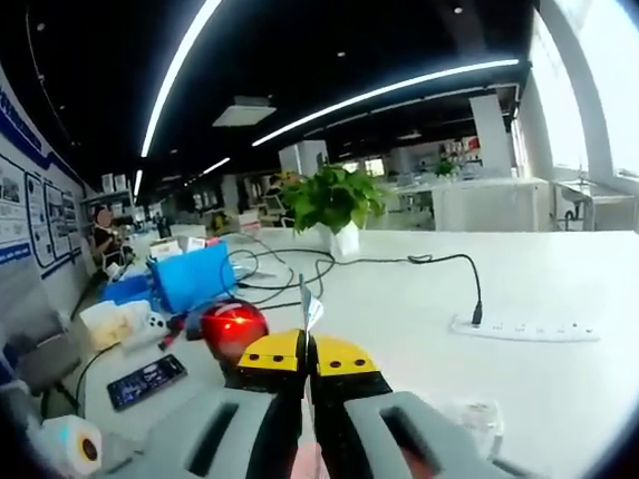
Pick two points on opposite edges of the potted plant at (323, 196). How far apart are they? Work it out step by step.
Actual size ≈ 25.5 cm
Edges: (298, 180), (363, 223)
Size in pixels = √((363 − 298)² + (223 − 180)²) = 78 px
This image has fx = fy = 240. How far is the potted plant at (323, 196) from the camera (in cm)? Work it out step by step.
Depth = focal length × actual size / size in pixels = 240 × 25.5 / 78 = 78.5 cm
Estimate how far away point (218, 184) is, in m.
5.34
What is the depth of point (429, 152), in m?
4.75
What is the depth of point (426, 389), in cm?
21.5
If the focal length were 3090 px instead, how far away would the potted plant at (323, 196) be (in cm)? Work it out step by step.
Depth = focal length × actual size / size in pixels = 3090 × 25.5 / 78 = 1010.2 cm
